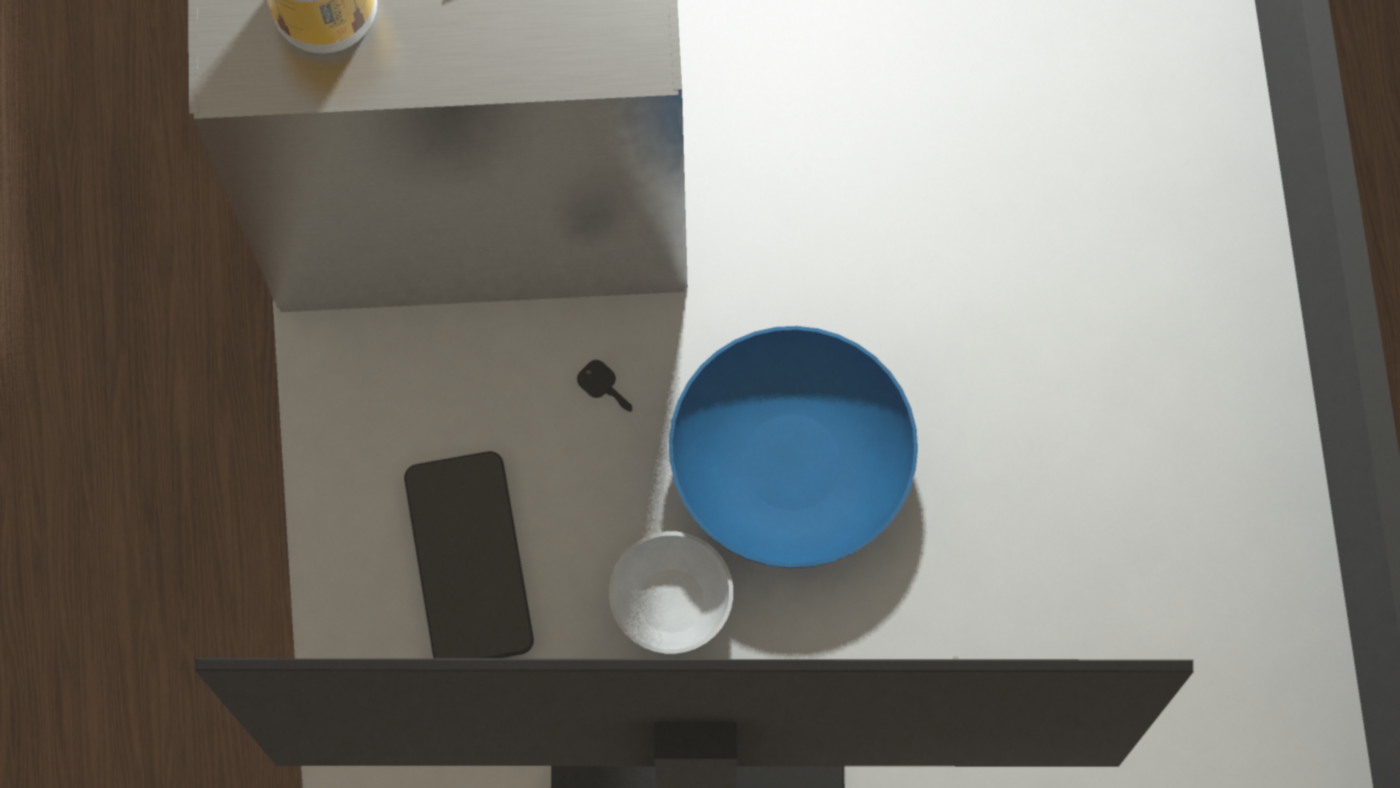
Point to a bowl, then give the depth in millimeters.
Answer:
(793, 446), 2472 millimeters

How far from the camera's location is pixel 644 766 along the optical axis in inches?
94.50

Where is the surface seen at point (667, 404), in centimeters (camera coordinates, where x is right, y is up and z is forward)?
(-2.5, -0.8, 248.5)

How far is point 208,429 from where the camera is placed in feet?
10.213

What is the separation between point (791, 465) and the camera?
8.096 feet

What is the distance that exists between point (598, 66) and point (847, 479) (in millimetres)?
496

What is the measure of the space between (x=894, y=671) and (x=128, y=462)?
4.349 ft

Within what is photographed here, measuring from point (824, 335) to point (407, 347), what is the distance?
0.328 m

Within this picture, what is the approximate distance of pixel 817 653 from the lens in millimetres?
2433

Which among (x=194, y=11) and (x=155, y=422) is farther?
(x=155, y=422)

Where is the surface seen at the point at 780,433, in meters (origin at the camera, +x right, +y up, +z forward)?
(0.062, -0.031, 2.474)

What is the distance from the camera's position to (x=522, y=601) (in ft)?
7.992

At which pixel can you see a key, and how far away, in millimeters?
(601, 382), 2487 millimeters

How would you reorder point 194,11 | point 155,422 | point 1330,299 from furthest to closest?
1. point 155,422
2. point 1330,299
3. point 194,11

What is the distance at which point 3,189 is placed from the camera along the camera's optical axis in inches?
125.17

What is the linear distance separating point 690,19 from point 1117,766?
0.694 m

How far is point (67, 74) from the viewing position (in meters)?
3.211

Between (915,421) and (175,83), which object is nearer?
(915,421)

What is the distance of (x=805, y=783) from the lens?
239.6 centimetres
